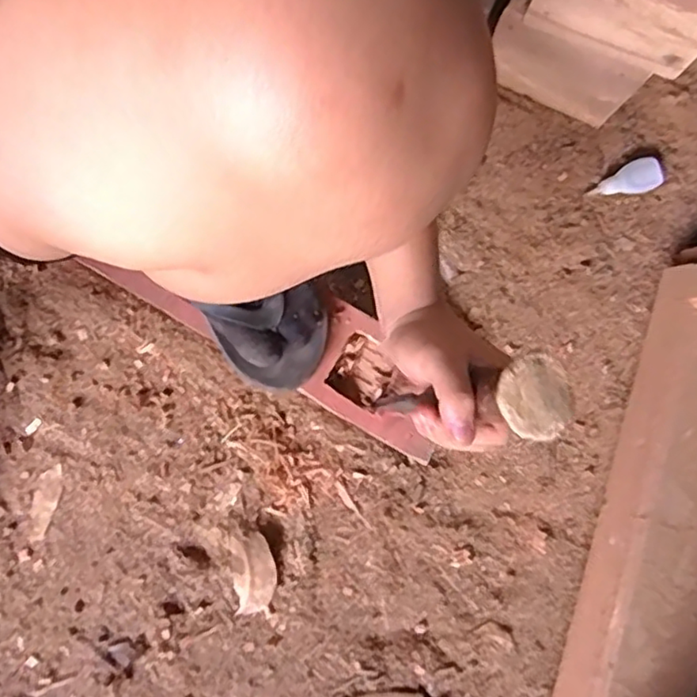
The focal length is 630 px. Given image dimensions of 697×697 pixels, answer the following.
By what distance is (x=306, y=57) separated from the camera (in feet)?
0.47

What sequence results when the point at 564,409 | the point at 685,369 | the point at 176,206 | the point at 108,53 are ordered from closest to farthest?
the point at 108,53
the point at 176,206
the point at 564,409
the point at 685,369

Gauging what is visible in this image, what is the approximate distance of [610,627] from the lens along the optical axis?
562mm

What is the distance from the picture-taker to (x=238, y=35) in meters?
0.14

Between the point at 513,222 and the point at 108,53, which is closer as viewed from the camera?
the point at 108,53

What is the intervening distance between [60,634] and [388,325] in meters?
0.44

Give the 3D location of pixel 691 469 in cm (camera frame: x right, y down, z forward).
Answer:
(29.8, 10.0, 57.9)

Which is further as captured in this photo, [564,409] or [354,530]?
[354,530]

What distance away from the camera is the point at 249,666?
0.62 meters

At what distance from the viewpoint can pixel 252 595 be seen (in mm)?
617

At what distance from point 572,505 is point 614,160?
36.0 centimetres

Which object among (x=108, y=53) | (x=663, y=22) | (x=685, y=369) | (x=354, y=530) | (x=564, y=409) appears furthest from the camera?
(x=354, y=530)

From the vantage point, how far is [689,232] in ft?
2.17

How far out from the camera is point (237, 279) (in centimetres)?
23.8

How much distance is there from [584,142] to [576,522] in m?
0.40

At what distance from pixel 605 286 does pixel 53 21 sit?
2.000ft

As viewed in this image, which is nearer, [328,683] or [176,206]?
[176,206]

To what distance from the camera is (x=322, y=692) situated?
61.2 cm

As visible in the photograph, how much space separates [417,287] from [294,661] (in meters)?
0.39

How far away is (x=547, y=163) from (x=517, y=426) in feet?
1.42

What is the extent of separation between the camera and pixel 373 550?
630mm

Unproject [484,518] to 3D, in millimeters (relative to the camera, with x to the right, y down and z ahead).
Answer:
(129, 157, 638)

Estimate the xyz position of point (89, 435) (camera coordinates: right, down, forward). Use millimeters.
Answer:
(-256, 81, 630)
